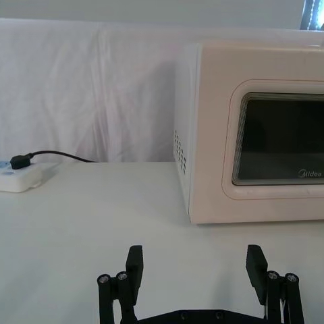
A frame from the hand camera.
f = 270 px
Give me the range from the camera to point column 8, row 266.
About 32.4 cm.
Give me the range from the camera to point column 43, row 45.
About 61.5 cm.
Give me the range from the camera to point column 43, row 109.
About 66.4 cm.
